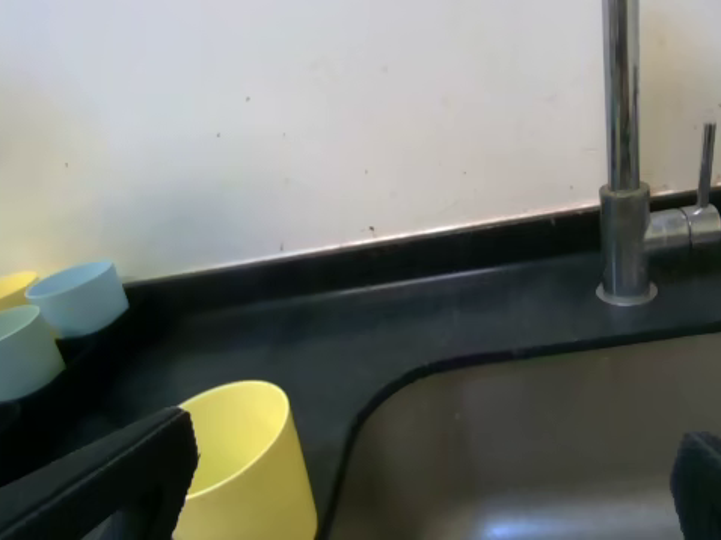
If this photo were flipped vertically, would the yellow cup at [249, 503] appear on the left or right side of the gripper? Left
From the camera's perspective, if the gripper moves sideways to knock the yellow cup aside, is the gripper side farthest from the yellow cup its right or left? Right
